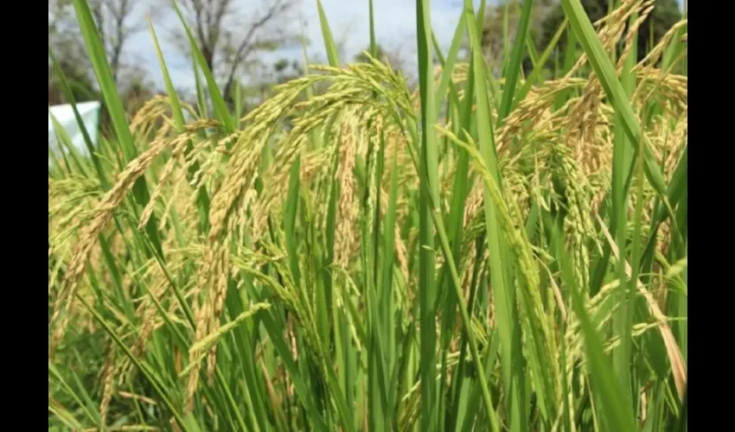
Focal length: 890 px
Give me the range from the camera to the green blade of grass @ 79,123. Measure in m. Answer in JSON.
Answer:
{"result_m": 1.31}
